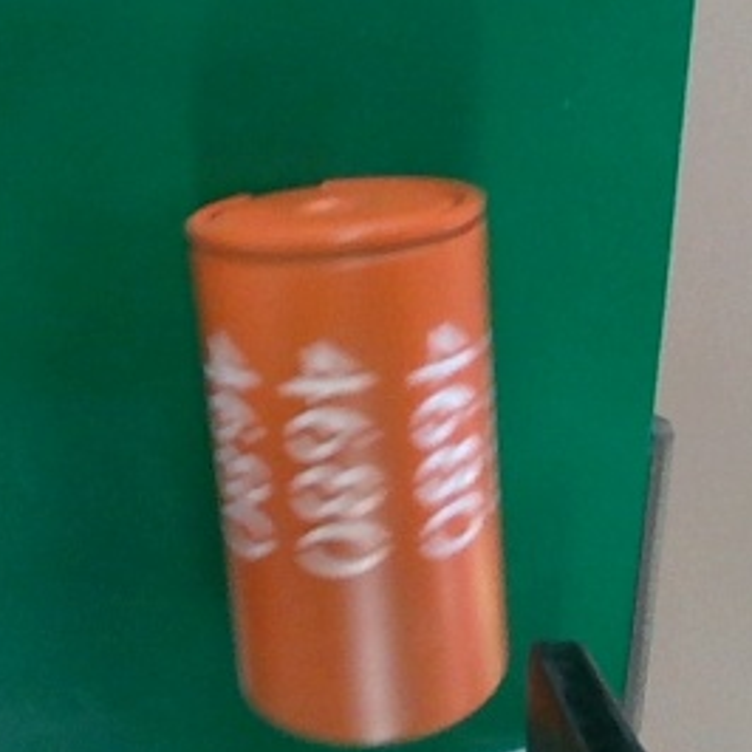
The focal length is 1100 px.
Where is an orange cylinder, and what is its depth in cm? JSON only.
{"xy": [343, 301], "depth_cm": 15.2}
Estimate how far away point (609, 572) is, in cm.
22.2
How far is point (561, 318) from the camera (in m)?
0.21
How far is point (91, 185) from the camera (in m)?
0.18
